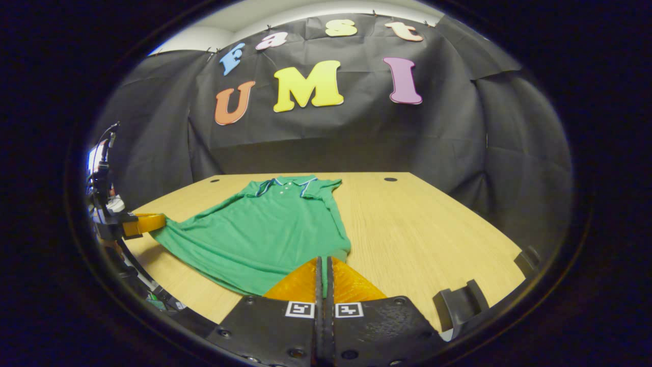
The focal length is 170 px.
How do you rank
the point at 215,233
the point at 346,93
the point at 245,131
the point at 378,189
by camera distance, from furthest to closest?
1. the point at 245,131
2. the point at 346,93
3. the point at 378,189
4. the point at 215,233

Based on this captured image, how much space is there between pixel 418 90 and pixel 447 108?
0.575ft

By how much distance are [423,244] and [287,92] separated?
876 millimetres

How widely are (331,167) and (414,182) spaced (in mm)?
390

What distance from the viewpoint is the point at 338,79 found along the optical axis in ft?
2.01

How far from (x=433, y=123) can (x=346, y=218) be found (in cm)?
65.9

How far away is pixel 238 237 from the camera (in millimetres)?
290

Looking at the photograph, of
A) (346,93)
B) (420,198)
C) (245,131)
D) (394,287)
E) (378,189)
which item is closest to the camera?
(394,287)

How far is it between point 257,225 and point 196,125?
1059mm

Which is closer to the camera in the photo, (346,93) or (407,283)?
(407,283)

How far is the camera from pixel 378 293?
0.08 meters

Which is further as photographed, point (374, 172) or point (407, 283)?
point (374, 172)

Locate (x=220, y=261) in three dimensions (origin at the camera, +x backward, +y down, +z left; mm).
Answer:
(-213, 145, 185)

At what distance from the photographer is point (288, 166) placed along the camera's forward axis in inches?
31.71

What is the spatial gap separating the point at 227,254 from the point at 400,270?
28.6cm

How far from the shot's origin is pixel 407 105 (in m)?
0.59

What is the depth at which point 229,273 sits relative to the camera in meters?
0.19

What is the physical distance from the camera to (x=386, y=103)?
60.4 cm

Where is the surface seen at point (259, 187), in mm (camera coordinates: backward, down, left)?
(-538, -3, 237)

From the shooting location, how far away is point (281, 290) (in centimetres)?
8.3

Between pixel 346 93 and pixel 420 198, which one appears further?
pixel 346 93

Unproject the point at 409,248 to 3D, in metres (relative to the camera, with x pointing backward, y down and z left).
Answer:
(-0.237, 0.117, -0.141)

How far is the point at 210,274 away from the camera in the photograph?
171 mm
